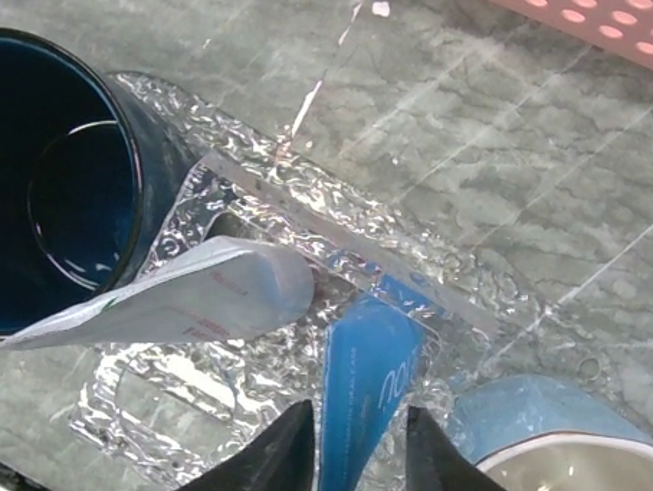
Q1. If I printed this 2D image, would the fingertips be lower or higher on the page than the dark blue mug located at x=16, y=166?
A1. lower

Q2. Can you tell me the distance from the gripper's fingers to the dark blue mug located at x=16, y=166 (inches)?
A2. 7.3 in

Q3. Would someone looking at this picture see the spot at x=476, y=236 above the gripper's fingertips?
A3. yes

